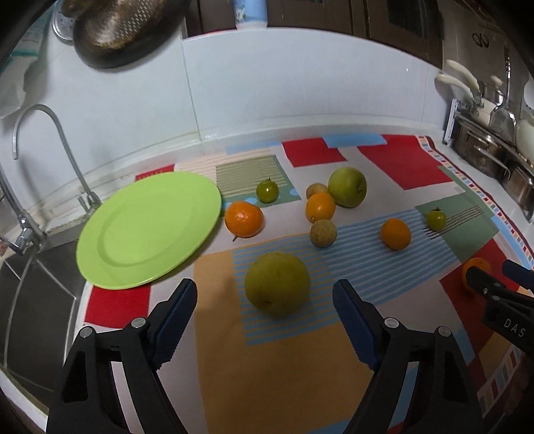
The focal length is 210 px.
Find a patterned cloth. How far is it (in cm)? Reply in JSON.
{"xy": [284, 367], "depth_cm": 12.2}
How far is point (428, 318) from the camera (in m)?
0.13
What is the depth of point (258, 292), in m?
0.13
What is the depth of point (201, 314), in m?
0.16
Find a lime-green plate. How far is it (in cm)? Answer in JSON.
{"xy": [147, 230], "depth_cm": 23.3}
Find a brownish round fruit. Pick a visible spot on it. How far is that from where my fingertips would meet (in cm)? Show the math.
Where the fingertips would meet: at (264, 280), depth ~ 13.1 cm
Brownish round fruit: at (323, 233), depth ~ 18.7 cm
Ahead = object depth - fingertip depth = 18.7 - 13.1 = 5.6 cm
Right of the fingertips ~ 5.5 cm
Down from the fingertips ~ -2.8 cm
Distance = sqrt(ahead**2 + right**2 + down**2) = sqrt(5.6**2 + 5.5**2 + (-2.8)**2) = 8.3 cm
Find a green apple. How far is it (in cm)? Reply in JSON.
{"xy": [347, 187], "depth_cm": 21.5}
